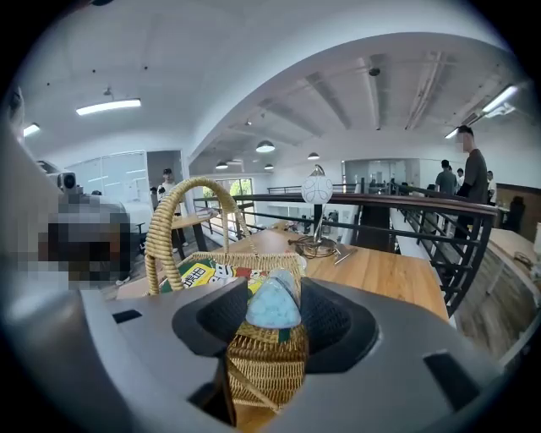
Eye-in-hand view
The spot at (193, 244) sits 103 inches from the camera.
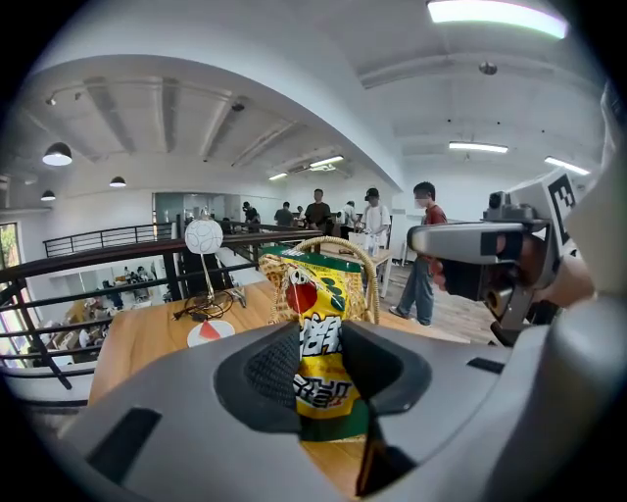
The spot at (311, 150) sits 167 inches from the camera.
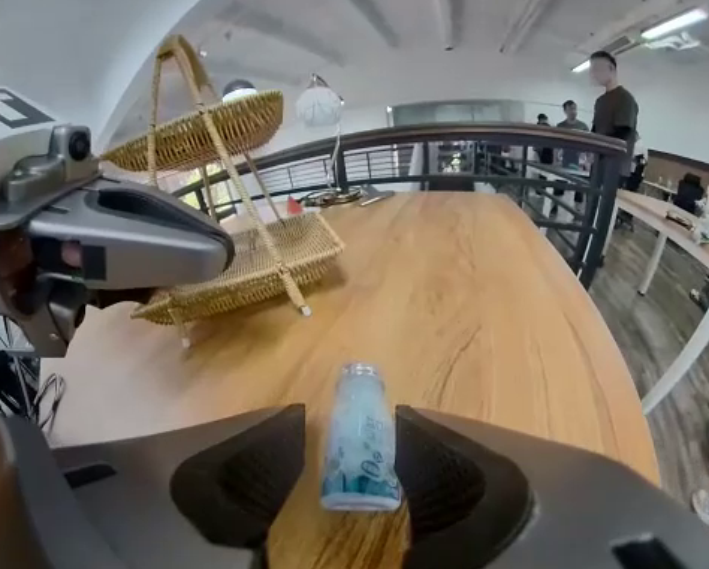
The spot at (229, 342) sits 8 inches from the camera.
